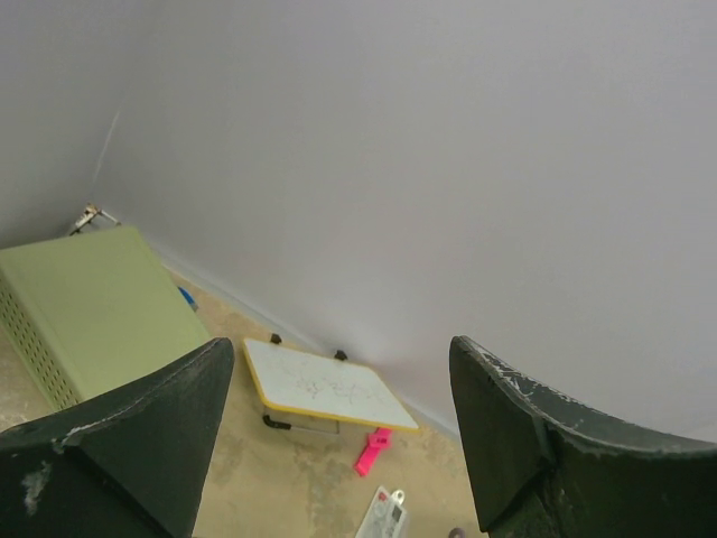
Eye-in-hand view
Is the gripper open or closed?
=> Open
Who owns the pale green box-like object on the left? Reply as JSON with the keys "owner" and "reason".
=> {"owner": null, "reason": "A photo can't show who owns it."}
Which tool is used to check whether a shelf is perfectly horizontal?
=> A spirit level
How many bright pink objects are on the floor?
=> One
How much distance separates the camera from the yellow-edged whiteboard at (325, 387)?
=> Roughly 28.8 inches
